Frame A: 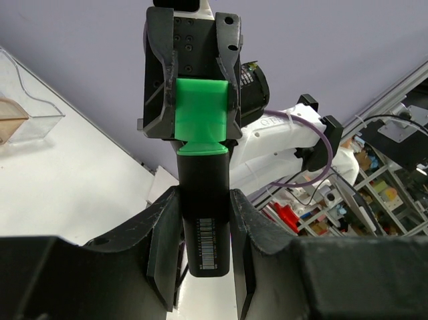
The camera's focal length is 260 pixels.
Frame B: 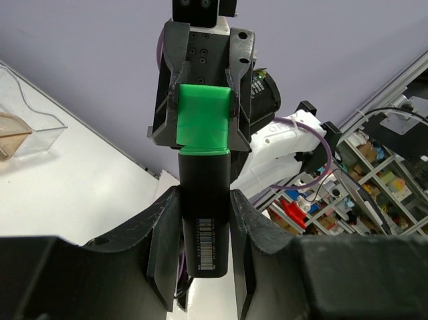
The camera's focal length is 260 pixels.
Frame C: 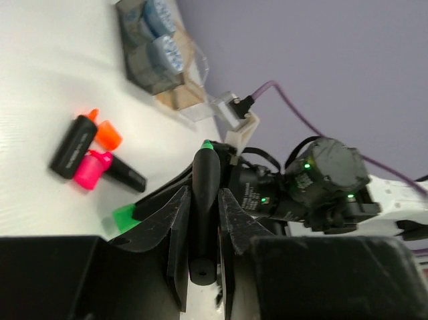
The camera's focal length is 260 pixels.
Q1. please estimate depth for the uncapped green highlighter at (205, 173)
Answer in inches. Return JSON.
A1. {"value_in": 5.7}

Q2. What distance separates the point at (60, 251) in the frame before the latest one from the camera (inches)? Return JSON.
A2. {"value_in": 1.4}

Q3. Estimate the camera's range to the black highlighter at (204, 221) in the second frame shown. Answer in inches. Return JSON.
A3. {"value_in": 5.7}

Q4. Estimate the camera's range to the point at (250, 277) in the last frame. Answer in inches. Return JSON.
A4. {"value_in": 1.3}

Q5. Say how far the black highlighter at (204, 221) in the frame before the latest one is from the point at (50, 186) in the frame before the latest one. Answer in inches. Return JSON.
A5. {"value_in": 15.9}

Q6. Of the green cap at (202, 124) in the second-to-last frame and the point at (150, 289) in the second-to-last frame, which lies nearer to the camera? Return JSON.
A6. {"value": "point at (150, 289) in the second-to-last frame"}

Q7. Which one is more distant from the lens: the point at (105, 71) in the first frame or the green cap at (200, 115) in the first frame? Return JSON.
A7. {"value": "point at (105, 71) in the first frame"}

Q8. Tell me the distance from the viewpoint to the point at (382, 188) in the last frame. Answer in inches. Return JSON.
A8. {"value_in": 13.9}

